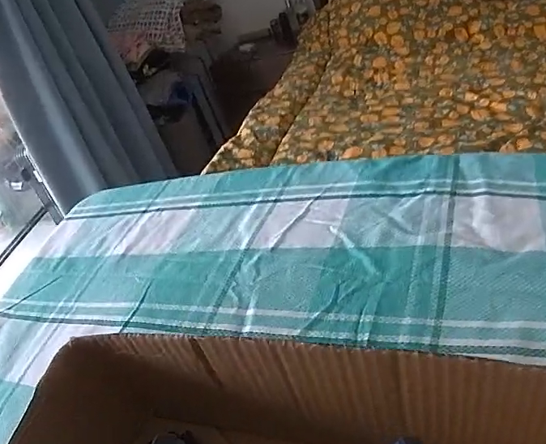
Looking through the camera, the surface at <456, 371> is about 0.6 ft away.
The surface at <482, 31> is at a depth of 5.0 ft.
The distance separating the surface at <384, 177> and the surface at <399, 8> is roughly 4.7 ft.
